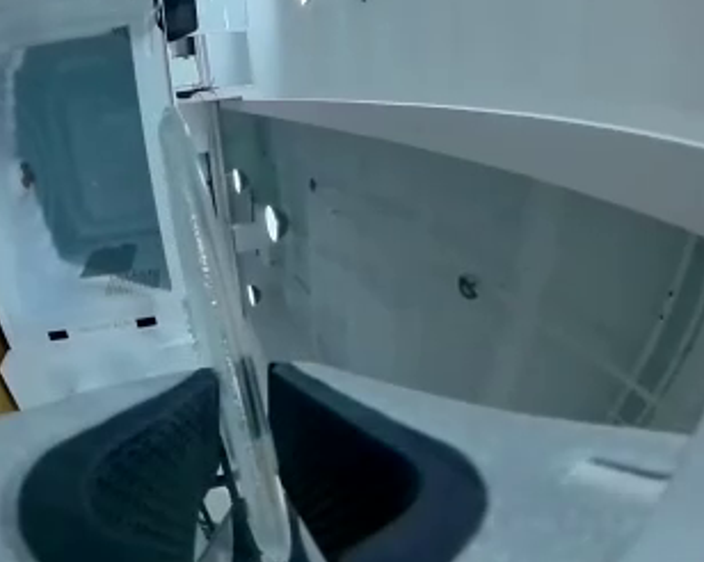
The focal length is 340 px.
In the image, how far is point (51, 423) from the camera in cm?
5.5

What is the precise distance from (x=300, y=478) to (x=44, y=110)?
358mm

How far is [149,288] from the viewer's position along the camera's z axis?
330 millimetres

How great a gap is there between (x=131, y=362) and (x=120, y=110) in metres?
0.261

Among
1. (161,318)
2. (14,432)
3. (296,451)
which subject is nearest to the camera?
(14,432)

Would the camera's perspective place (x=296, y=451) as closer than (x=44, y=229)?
Yes

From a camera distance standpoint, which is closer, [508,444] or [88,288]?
[508,444]

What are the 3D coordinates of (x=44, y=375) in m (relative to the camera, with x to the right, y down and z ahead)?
(-0.314, 0.122, 0.278)

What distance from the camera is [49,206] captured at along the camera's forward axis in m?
0.248

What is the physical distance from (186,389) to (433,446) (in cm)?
6.1

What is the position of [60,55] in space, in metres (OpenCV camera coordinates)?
(-0.258, -0.201, 0.195)

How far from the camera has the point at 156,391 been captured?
0.080 meters

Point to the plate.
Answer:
(204, 241)

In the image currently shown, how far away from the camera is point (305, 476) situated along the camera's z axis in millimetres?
97

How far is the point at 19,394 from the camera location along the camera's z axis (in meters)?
0.272

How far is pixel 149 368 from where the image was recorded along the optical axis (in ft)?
1.073

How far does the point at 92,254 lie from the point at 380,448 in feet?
1.141

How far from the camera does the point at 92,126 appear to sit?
0.783 feet
